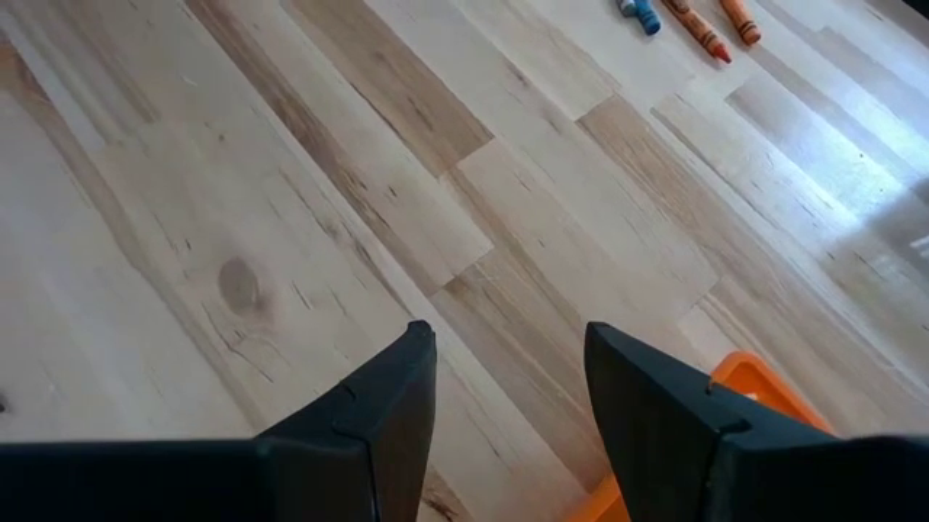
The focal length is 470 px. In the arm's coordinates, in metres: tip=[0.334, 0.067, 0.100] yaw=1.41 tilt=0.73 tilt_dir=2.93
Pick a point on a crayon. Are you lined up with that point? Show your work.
Crayon: pixel (698, 28)
Going straight down, the gripper lands at: (486, 390)
Error right in the image ~ 0.139 m
Error up in the image ~ 0.229 m
Image right, in the arm's axes = (cos(yaw), sin(yaw)) = (cos(1.41), sin(1.41)) = (0.160, 0.987)
Image up, in the arm's axes = (-sin(yaw), cos(yaw)) = (-0.987, 0.160)
Move = error right * image right + error up * image up = 0.139 * (0.160, 0.987) + 0.229 * (-0.987, 0.160) = (-0.204, 0.174) m
Target = tip + move = (0.334, 0.067) + (-0.204, 0.174) = (0.130, 0.241) m
Length of the move = sqrt((-0.204)**2 + 0.174**2) = 0.268 m
Lined up (within 0.02 m)? 0.268 >= 0.02, so no
